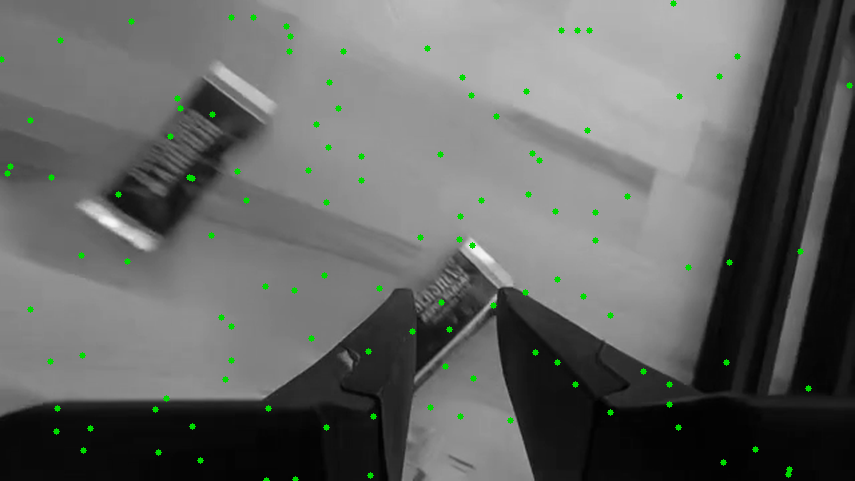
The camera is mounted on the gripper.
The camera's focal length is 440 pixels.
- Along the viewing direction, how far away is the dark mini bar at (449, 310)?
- 18.7 centimeters
